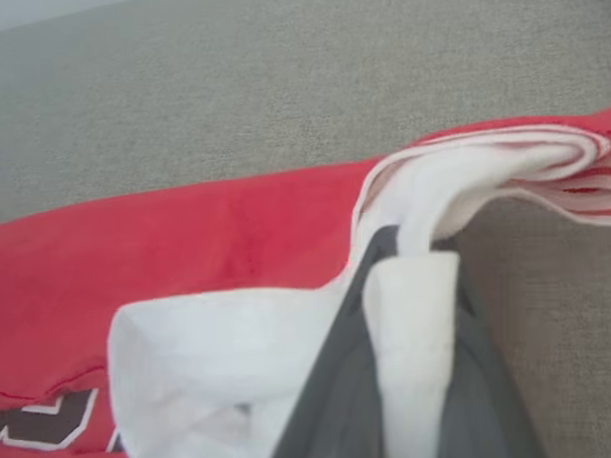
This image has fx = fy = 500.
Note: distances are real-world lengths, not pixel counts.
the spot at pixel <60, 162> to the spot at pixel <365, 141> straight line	17.9 cm
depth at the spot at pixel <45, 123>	34.8 cm
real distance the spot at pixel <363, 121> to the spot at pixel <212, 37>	15.5 cm
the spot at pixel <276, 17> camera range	34.0 cm
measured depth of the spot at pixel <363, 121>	24.3 cm
